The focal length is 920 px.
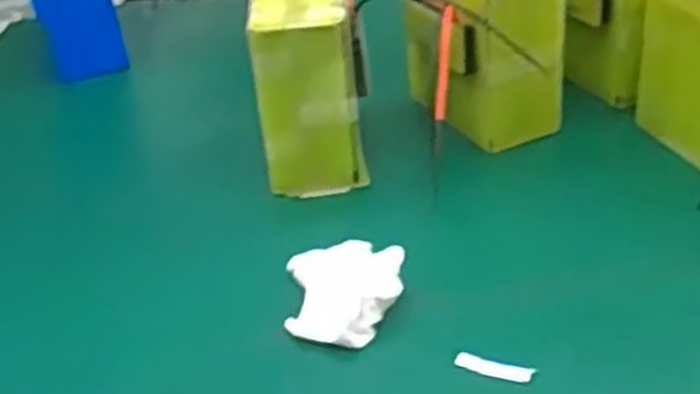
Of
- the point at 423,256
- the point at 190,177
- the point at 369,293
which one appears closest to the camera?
the point at 369,293

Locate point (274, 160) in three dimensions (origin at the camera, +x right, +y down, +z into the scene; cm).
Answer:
(-5.9, -2.9, 72.3)

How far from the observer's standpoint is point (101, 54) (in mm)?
959

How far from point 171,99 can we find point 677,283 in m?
0.62

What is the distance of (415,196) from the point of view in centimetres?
74.0

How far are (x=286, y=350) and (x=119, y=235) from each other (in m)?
0.26

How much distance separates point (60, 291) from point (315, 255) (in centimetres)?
20.3

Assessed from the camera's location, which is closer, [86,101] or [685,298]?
[685,298]

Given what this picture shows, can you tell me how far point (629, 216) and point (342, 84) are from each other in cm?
23.3

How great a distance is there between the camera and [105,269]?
72.3 cm

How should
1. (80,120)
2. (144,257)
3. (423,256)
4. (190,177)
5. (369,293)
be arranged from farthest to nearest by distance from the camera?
(80,120)
(190,177)
(144,257)
(423,256)
(369,293)

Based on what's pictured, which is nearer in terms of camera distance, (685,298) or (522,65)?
(685,298)

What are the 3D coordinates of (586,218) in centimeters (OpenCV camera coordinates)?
(17.5, 1.6, 69.2)

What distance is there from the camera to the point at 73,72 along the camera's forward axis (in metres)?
0.96

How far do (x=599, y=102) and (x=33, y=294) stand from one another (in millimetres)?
508

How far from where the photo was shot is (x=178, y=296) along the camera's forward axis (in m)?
0.68

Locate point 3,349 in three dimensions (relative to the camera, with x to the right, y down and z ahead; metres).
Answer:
(-0.238, 0.104, 0.624)

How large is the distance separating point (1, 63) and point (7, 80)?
0.03 meters

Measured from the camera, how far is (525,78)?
29.04 inches

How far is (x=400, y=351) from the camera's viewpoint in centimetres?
57.9

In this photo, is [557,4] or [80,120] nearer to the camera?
[557,4]

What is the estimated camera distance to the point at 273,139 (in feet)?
2.35

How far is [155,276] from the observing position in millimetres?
709
